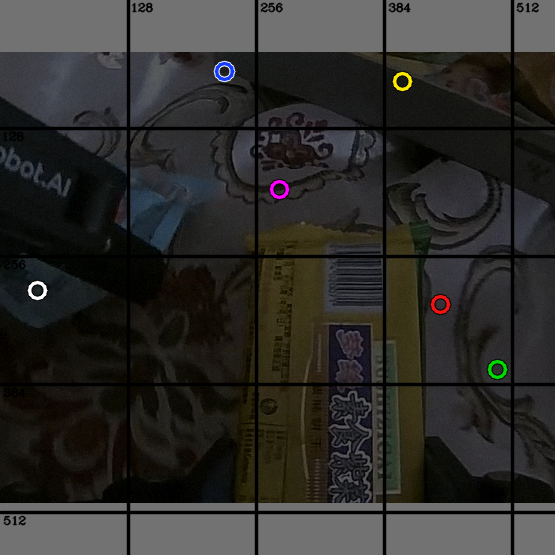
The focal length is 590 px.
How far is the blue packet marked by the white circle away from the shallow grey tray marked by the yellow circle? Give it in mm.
161 millimeters

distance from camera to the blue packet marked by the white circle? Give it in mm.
180 millimeters

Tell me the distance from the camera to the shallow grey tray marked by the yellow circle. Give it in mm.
229 millimeters

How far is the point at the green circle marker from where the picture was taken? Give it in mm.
203 millimeters

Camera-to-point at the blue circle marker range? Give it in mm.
289 millimeters

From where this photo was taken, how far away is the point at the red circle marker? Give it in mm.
207 millimeters

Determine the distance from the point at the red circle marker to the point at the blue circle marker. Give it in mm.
166 millimeters

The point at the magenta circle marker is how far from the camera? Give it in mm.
229 millimeters

